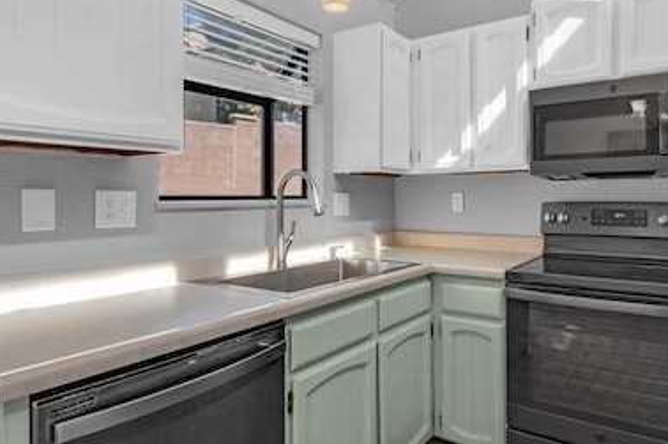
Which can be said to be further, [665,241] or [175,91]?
[665,241]

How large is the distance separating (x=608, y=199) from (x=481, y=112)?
0.79m

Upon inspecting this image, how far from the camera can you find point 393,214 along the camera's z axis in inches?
125

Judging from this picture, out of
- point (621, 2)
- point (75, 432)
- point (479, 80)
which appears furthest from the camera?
point (479, 80)

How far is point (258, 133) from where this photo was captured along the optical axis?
2.47 m

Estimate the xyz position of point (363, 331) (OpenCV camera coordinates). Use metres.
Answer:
(0.12, 0.40, 1.84)

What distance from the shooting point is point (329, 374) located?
1693mm

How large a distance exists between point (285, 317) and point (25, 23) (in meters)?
0.99

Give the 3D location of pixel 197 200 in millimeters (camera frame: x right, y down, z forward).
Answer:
(-540, -93, 2134)

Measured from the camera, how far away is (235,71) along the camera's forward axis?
217cm

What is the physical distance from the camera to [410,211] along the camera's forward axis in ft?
10.2

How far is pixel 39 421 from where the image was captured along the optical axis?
1.07m

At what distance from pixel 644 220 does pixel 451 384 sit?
3.93 feet

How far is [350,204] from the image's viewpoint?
2.82 meters

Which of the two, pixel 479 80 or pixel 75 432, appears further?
pixel 479 80

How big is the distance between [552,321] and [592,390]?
291mm

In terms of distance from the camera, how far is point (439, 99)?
8.38ft

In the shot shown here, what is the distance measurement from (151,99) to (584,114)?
1.68 meters

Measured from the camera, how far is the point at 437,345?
88.8 inches

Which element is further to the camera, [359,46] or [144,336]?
[359,46]

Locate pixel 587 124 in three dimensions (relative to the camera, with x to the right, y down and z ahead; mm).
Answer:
(1112, -426, 1954)

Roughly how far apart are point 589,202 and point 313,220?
1.41 m

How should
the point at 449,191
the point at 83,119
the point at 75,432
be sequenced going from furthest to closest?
1. the point at 449,191
2. the point at 83,119
3. the point at 75,432
